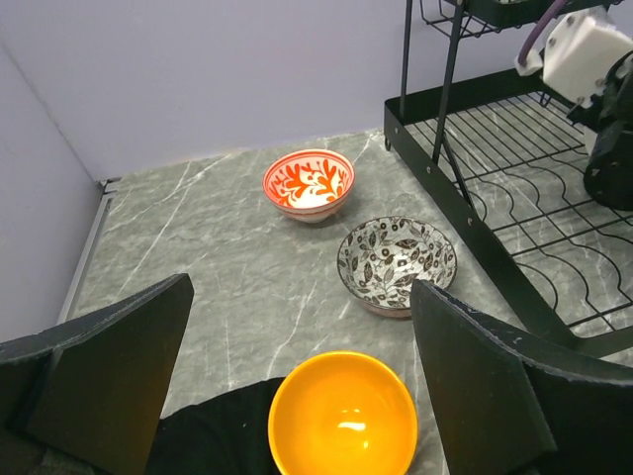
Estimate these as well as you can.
The off-center distance of the orange bowl at pixel (343, 418) from the gripper centerline is 30 millimeters right.
For alignment with the black-and-white bowl at pixel (390, 251), the direction of travel is right.
Moving straight along its axis, the tool tip reaches the level of the orange-flower bowl at pixel (309, 183) after 316 millimeters.
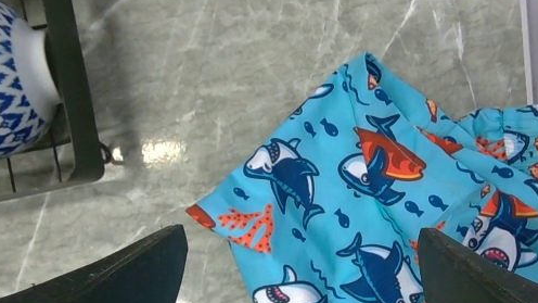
The off-center distance of the blue-and-white patterned bowl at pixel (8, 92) from the gripper centerline is 184 millimeters left.
For alignment with the whale-print cloth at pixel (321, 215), the direction of travel is right.
Moving straight along its axis, the tool tip reaches the level of the blue-and-white patterned bowl after 126 millimeters.
